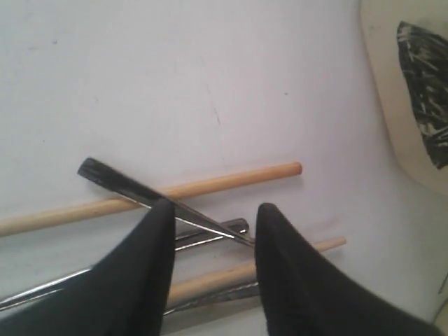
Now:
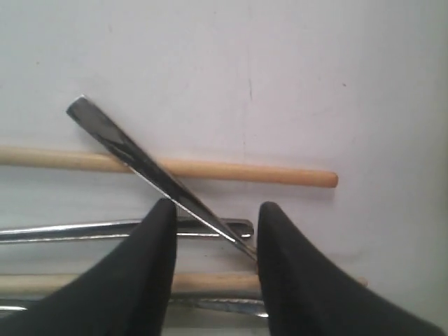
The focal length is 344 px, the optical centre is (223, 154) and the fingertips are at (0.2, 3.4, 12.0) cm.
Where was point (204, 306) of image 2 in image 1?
[223, 298]
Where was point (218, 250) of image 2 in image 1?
[224, 249]
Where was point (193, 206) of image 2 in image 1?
[196, 220]
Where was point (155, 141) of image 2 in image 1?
[154, 176]
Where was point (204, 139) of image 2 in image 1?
[192, 163]
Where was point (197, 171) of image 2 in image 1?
[193, 191]
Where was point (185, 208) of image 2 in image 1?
[190, 222]
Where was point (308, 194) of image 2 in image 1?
[282, 185]
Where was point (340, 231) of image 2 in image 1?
[313, 206]
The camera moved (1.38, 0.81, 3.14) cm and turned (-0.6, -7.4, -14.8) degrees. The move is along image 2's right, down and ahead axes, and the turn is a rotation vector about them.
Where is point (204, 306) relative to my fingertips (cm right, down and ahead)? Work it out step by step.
In image 1: (223, 298)
Lens distortion: small
With the camera's turn undone = (223, 298) rotated by (0.6, 7.4, 14.8) degrees = (231, 295)
Shift in x = 231 - 204 = 27 px
Pixels from centre = 231 - 223 = 8 px
Depth = (focal length * move right - pixels from centre * move ahead) / shift = (344 * 1.38 - 8 * 3.14) / 27 = (474.72 - 25.12) / 27 = 449.6 / 27 = 16.7 cm
Right of the camera = (x - centre x) * depth / focal length = (204 - 223) * 16.7 / 344 = -0.9 cm
Down from the camera = (y - centre y) * depth / focal length = (306 - 154) * 16.7 / 344 = 7.4 cm
From the fingertips = (right, down, depth) - fingertips = (-0.9, 7.4, 16.7) - (0.2, 3.4, 12.0) = (-1.1, 4.0, 4.7) cm
Is that point where the fingertips would close? no
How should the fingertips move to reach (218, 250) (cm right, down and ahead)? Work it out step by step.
In image 1: (224, 249)
Lens distortion: small
With the camera's turn undone = (224, 249) rotated by (0.6, 7.4, 14.8) degrees = (244, 248)
Shift in x = 244 - 218 = 26 px
Pixels from centre = 244 - 223 = 21 px
Depth = (focal length * move right - pixels from centre * move ahead) / shift = (344 * 1.38 - 21 * 3.14) / 26 = (474.72 - 65.94) / 26 = 408.78 / 26 = 15.7 cm
Right of the camera = (x - centre x) * depth / focal length = (218 - 223) * 15.7 / 344 = -0.2 cm
Down from the camera = (y - centre y) * depth / focal length = (250 - 154) * 15.7 / 344 = 4.4 cm
From the fingertips = (right, down, depth) - fingertips = (-0.2, 4.4, 15.7) - (0.2, 3.4, 12.0) = (-0.4, 1.0, 3.7) cm
Is that point where the fingertips would close? no
